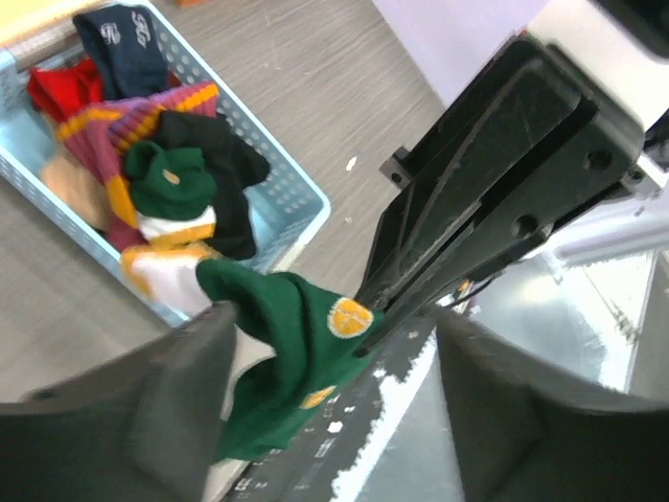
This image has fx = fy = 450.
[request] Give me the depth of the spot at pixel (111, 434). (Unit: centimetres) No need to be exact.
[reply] It's about 7 cm away.
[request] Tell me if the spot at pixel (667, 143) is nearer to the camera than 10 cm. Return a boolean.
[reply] false
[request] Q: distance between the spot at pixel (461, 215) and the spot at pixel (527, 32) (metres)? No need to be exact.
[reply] I get 0.07 m.
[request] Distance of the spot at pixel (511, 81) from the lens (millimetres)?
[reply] 154 mm or so.
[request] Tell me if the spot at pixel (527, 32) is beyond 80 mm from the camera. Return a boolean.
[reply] true
